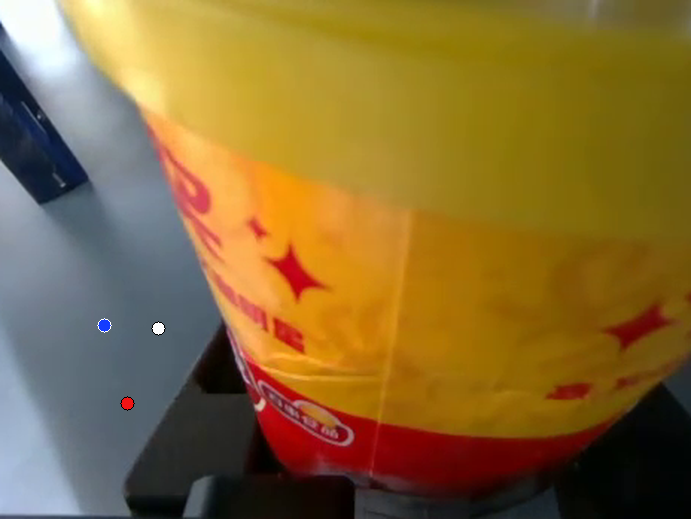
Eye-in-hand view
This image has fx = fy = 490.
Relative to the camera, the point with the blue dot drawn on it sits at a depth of eleven inches.
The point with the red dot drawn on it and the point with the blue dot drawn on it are two inches apart.
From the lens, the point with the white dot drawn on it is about eleven inches away.
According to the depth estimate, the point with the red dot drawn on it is ten inches from the camera.
